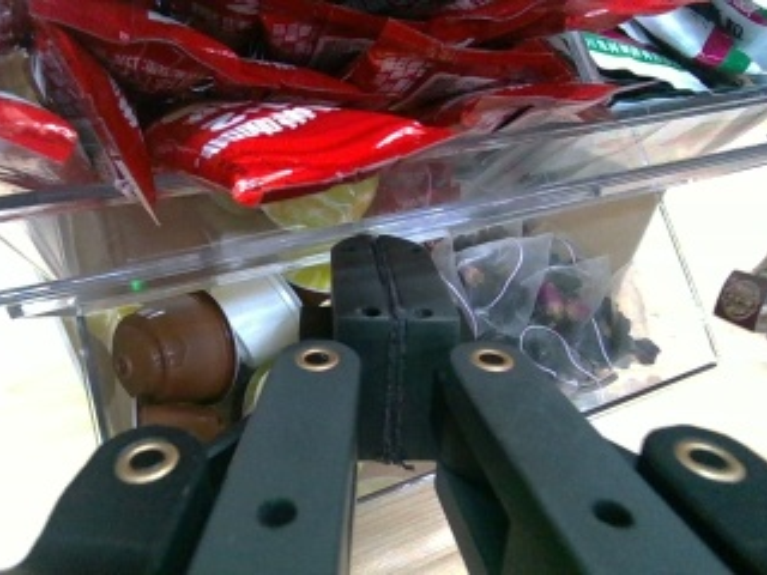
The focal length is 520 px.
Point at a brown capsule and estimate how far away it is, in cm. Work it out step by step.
Location: (173, 350)
Edges: (113, 347), (233, 347)
Size in pixels = 233 - 113 = 120 px
Actual size ≈ 4.4 cm
Distance = focal length * actual size / size in pixels = 520 * 4.4 / 120 = 19.1 cm
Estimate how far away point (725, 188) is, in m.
0.455
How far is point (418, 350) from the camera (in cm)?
8.5
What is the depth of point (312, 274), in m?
0.209
